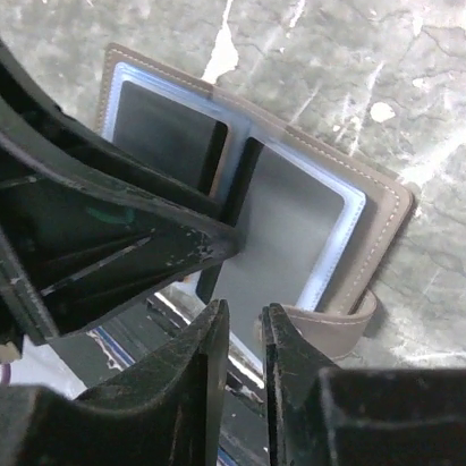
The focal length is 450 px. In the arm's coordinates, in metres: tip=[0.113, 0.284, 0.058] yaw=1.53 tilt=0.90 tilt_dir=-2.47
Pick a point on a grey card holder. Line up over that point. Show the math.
Grey card holder: pixel (189, 128)
Where the gripper would land: (316, 280)
Offset right in the picture ≈ -0.060 m
Offset up in the picture ≈ 0.060 m
Picture right, in the arm's axes = (cos(yaw), sin(yaw)) = (cos(1.53), sin(1.53)) = (0.041, 0.999)
Picture up, in the arm's axes = (-sin(yaw), cos(yaw)) = (-0.999, 0.041)
Move = offset right × picture right + offset up × picture up = -0.060 × (0.041, 0.999) + 0.060 × (-0.999, 0.041) = (-0.062, -0.057) m
Goal = tip + move = (0.113, 0.284) + (-0.062, -0.057) = (0.051, 0.227) m
Length of the move = √((-0.062)² + (-0.057)²) = 0.084 m
Already lined up (within 0.02 m)? 0.084 ≥ 0.02, so no
